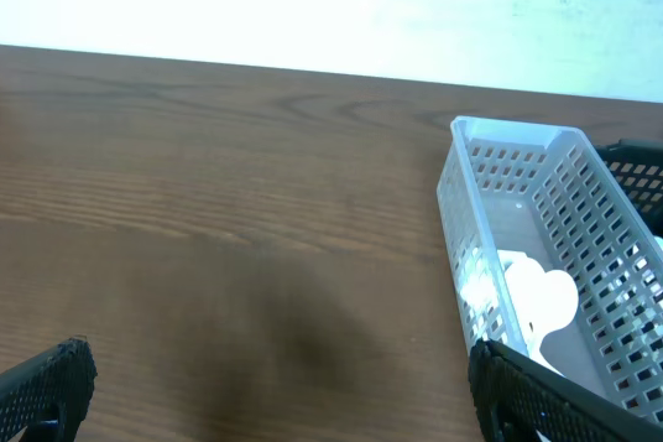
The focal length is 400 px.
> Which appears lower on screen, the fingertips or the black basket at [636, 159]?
the fingertips
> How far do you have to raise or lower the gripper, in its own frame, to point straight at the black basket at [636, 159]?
down 40 mm
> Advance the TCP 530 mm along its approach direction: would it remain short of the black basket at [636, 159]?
no
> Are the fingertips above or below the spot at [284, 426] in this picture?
above
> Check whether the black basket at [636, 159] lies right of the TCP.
yes
